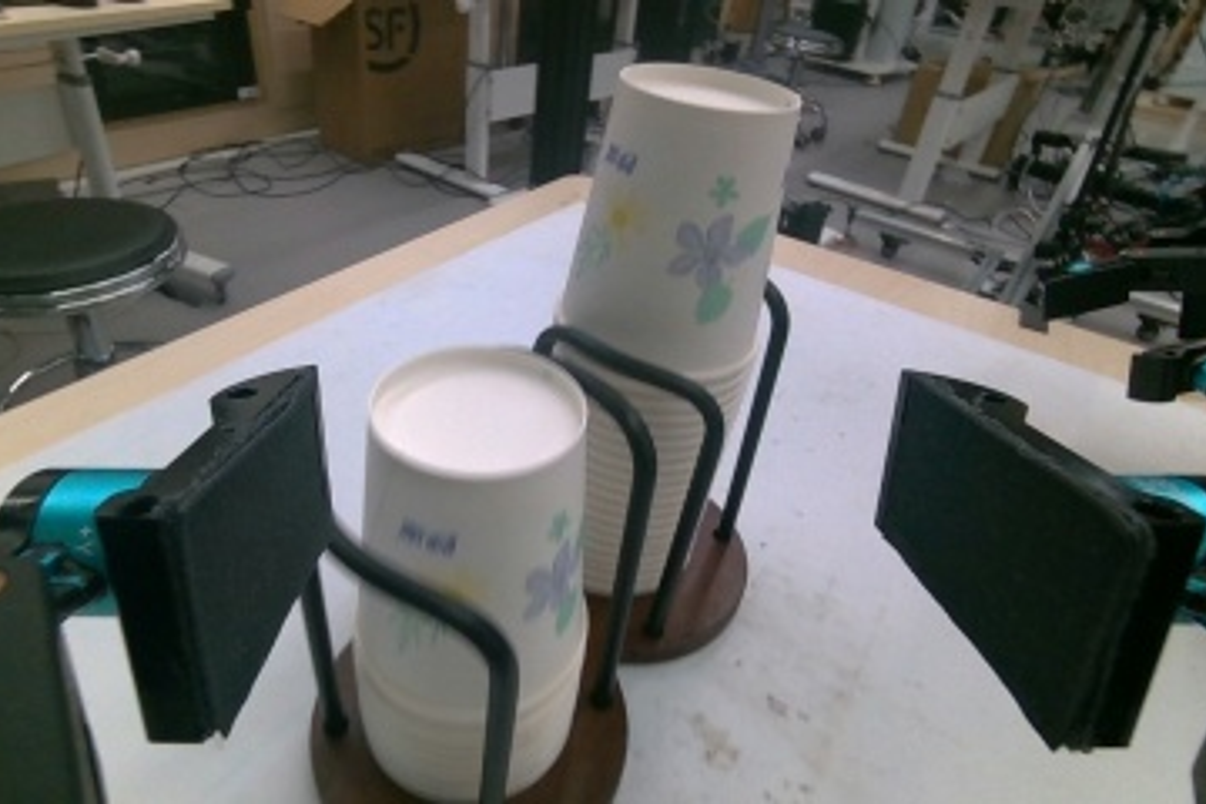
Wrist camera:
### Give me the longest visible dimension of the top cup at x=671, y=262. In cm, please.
~8.9 centimetres

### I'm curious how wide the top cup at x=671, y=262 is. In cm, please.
~5.6 centimetres

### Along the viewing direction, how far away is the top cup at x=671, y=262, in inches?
~8.3 inches

